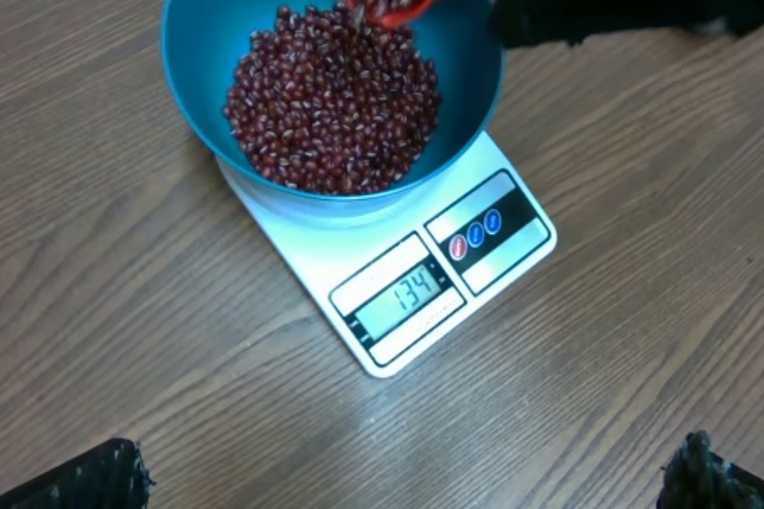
displacement to the blue bowl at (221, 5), fingertip origin, gripper axes
No need to be exact. Reply in plain English.
Answer: The move is 103 millimetres to the left, 75 millimetres up and 256 millimetres forward.
Going 110 millimetres along the direction the fingers point: short of the display still? (yes/no)
Answer: Yes
How far away from the viewer does the red-orange scoop sit? No need to be exact. Reply in plain English.
Answer: 235 millimetres or so.
Fingertips to the scale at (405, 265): how far? No need to be exact. Reply in plain English.
Answer: Around 242 millimetres, I'd say.
